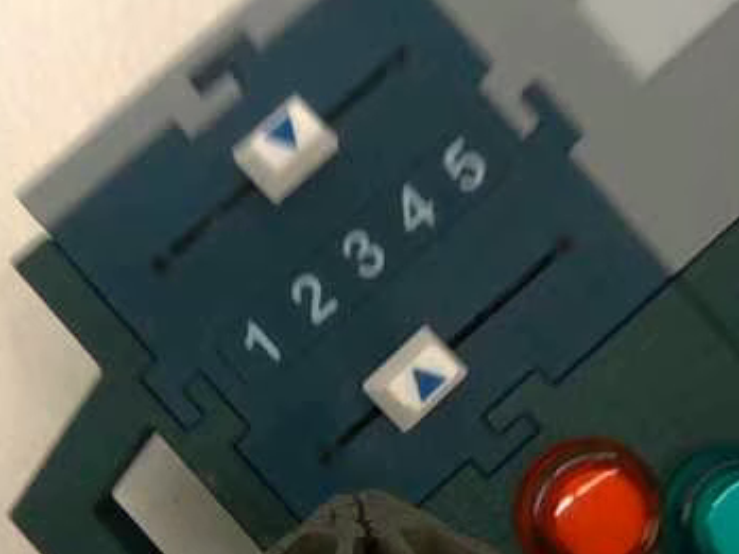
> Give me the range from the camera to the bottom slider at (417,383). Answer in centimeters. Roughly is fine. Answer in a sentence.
The z-distance from the camera to the bottom slider at (417,383) is 19 centimeters.
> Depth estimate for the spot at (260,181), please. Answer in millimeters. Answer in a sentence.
The camera sees the spot at (260,181) at a depth of 199 millimeters.
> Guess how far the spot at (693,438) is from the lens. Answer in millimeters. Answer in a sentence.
The range from the camera to the spot at (693,438) is 211 millimeters.
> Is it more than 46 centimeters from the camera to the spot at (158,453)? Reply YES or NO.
NO.
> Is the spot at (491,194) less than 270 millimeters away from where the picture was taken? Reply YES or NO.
YES.
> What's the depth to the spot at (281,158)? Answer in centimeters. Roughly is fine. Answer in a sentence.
Looking through the camera, the spot at (281,158) is about 19 centimeters away.
